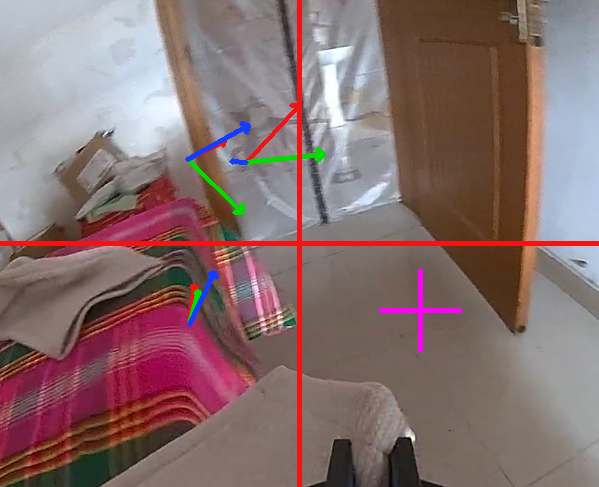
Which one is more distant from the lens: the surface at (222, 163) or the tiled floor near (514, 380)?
the surface at (222, 163)

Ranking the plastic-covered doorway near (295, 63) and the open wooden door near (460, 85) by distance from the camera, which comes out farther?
the plastic-covered doorway

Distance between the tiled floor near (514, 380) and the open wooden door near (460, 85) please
~0.86 meters

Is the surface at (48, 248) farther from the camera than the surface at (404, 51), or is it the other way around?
the surface at (404, 51)

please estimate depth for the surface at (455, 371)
~1.08 meters

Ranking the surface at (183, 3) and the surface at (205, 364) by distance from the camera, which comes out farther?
the surface at (183, 3)

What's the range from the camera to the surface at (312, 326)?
~1.40 meters

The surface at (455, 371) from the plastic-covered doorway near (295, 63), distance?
~1.35 meters

